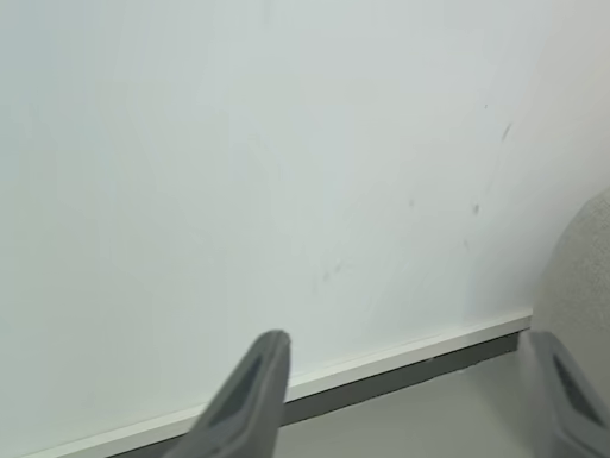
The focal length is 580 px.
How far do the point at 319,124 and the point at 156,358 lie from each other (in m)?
0.285

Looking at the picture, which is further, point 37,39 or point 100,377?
point 100,377

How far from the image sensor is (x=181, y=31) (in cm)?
49.7

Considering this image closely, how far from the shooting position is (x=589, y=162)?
2.269ft

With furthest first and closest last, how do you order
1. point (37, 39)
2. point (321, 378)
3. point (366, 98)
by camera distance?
1. point (321, 378)
2. point (366, 98)
3. point (37, 39)

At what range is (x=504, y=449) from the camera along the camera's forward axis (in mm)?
634

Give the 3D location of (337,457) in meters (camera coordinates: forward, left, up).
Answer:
(0.646, -0.037, -0.268)

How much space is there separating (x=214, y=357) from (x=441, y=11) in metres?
0.412

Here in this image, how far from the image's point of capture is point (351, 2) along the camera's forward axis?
20.86 inches

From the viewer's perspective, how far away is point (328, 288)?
2.088ft

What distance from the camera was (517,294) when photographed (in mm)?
740

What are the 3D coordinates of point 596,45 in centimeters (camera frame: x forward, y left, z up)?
(62.6, -32.2, 20.5)

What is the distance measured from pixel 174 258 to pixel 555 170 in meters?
0.451

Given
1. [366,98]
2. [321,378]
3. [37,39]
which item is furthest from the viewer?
[321,378]

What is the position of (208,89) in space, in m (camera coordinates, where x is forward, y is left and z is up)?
(0.520, 0.076, 0.113)

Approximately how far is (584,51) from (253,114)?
14.66 inches

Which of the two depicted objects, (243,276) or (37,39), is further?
(243,276)

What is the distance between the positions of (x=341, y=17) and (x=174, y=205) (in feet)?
0.724

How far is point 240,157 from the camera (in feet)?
1.806

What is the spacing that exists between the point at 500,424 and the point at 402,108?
0.398 meters

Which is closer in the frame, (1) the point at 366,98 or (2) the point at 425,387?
(1) the point at 366,98

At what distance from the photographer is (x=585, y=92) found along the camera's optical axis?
64.8cm

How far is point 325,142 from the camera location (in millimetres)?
571
